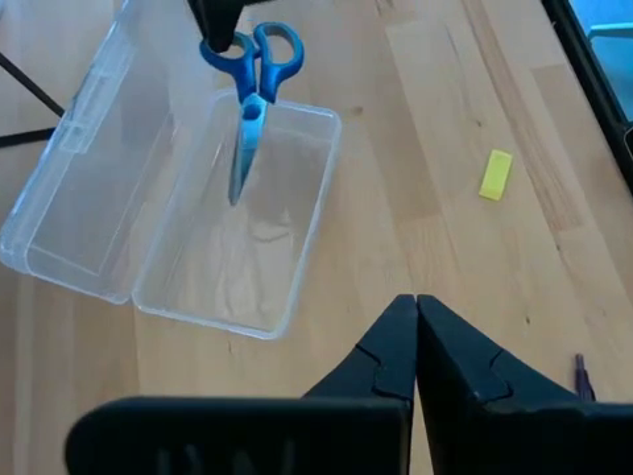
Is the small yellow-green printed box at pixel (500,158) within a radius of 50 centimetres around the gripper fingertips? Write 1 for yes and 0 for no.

1

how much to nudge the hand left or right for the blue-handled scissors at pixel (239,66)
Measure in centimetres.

Something like 10.7 centimetres to the left.

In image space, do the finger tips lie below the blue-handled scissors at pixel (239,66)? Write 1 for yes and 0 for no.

1.

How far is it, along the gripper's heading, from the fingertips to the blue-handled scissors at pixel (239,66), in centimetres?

It's 22.4 centimetres.

